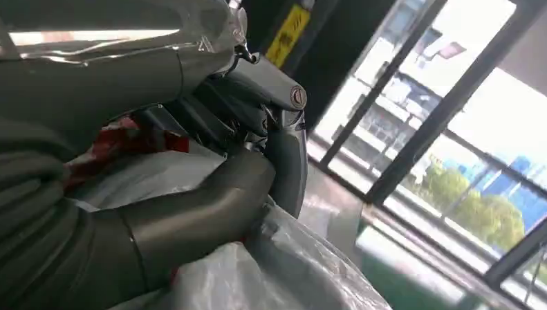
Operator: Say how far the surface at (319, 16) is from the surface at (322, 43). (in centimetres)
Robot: 2.8 cm.
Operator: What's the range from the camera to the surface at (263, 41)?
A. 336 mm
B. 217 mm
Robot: A
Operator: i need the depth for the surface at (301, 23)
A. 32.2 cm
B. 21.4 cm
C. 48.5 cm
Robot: A
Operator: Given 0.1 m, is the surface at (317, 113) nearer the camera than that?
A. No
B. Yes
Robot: A
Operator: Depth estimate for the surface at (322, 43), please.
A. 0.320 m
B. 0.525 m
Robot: A
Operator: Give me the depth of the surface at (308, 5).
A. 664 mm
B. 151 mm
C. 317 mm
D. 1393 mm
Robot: C
